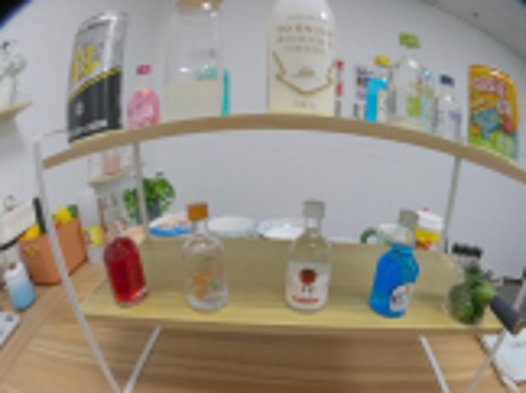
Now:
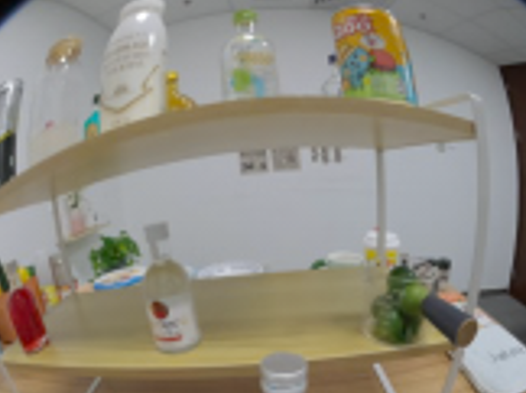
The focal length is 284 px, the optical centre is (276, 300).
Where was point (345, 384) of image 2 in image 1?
[396, 347]
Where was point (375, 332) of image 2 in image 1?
[452, 313]
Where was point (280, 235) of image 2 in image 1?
[312, 191]
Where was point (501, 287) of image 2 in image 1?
[516, 278]
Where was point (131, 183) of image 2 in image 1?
hidden
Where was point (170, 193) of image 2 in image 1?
[206, 138]
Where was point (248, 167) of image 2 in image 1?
hidden
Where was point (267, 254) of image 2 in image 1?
[297, 208]
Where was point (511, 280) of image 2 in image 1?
[524, 274]
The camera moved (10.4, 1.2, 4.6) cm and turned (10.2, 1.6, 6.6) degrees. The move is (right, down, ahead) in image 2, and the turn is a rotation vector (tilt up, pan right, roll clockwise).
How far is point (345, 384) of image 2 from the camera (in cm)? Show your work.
In image 1: (396, 347)
Lens distortion: too large to triangulate
Depth by eye ≈ 39.2 cm
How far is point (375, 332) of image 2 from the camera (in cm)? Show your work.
In image 1: (452, 313)
Lens distortion: too large to triangulate
Depth by eye ≈ 20.7 cm
